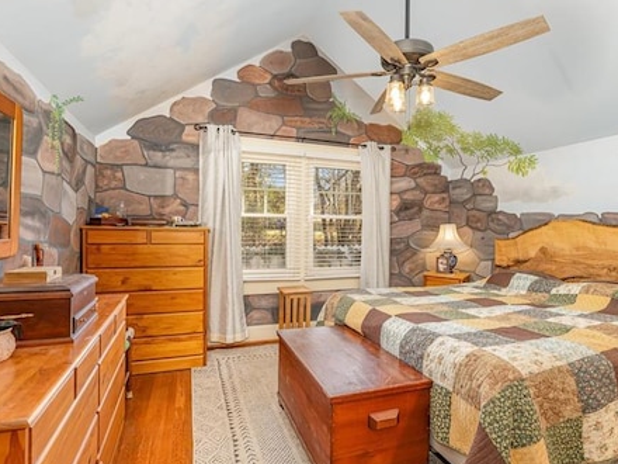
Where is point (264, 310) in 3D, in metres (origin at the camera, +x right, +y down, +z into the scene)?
(-0.48, 0.87, 4.25)

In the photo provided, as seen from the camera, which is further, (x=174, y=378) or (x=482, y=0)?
(x=174, y=378)

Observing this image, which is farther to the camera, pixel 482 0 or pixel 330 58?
pixel 330 58

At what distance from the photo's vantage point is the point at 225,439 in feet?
7.67

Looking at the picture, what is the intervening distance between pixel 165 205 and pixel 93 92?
1330 millimetres

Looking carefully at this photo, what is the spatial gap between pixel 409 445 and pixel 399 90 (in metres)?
1.83

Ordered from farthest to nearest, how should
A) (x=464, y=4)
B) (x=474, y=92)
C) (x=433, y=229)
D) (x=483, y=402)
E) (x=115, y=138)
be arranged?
(x=433, y=229), (x=115, y=138), (x=464, y=4), (x=474, y=92), (x=483, y=402)

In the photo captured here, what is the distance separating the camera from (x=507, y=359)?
1.58 m

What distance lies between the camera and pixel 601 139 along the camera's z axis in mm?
3120

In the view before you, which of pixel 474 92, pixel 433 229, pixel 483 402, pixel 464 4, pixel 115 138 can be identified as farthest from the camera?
pixel 433 229

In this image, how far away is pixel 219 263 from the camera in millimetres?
3912

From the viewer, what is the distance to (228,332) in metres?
3.91

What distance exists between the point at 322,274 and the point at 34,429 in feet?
11.9

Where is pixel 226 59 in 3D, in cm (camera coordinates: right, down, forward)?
(-79, -168, 375)

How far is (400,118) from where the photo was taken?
15.3 ft

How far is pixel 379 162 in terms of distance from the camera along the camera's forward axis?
15.0 ft

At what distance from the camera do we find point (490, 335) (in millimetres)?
1961

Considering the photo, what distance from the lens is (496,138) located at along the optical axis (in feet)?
12.8

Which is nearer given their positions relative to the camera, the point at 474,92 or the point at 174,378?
the point at 474,92

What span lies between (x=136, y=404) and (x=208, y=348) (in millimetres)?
1168

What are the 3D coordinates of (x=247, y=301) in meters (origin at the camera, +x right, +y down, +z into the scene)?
(-0.66, 0.76, 4.21)

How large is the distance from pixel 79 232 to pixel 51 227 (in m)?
0.61

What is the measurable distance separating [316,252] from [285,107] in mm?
1707
